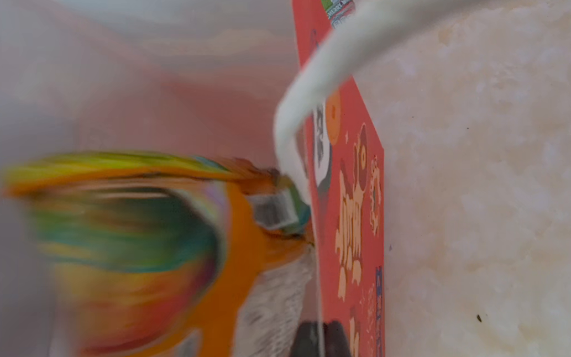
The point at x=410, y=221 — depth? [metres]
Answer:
0.340 m
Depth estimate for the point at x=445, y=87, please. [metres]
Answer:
0.357 m
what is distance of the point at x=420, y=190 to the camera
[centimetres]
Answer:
34.3 cm
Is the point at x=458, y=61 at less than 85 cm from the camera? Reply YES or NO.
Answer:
YES
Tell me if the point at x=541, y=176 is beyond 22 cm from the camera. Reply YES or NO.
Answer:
YES
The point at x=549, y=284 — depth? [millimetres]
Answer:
295 mm
